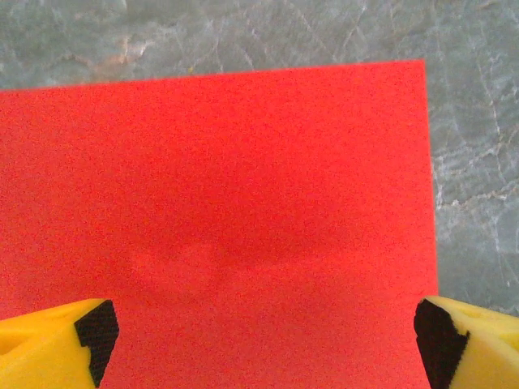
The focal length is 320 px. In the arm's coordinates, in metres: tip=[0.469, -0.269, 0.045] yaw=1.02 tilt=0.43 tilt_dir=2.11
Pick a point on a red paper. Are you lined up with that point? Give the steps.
Red paper: at (247, 212)
Where the gripper would land: (245, 283)
Offset right in the image ≈ 0.001 m
Offset up in the image ≈ 0.027 m
Image right, in the arm's axes = (cos(yaw), sin(yaw)) = (cos(1.02), sin(1.02)) = (0.523, 0.852)
Image up, in the arm's axes = (-sin(yaw), cos(yaw)) = (-0.852, 0.523)
Move = offset right · image right + offset up · image up = 0.001 · (0.523, 0.852) + 0.027 · (-0.852, 0.523) = (-0.022, 0.015) m
Target = tip + move = (0.469, -0.269) + (-0.022, 0.015) = (0.447, -0.254) m
Distance to move = √((-0.022)² + 0.015²) = 0.027 m
Lined up (within 0.02 m)? 0.027 ≥ 0.02, so no
